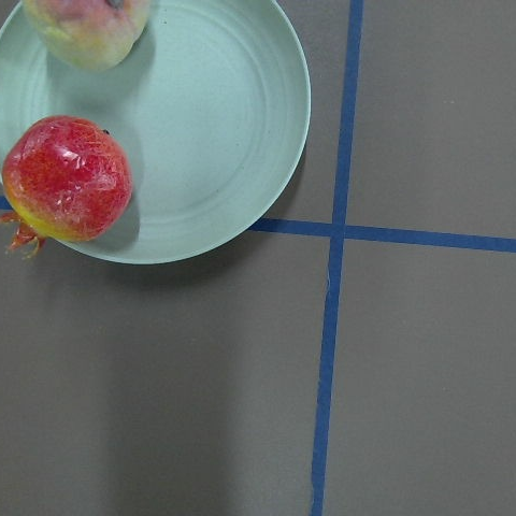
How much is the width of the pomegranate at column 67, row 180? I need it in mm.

About 75 millimetres.

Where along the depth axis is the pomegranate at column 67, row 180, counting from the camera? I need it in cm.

About 30 centimetres.

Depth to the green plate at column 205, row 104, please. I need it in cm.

About 37 centimetres.

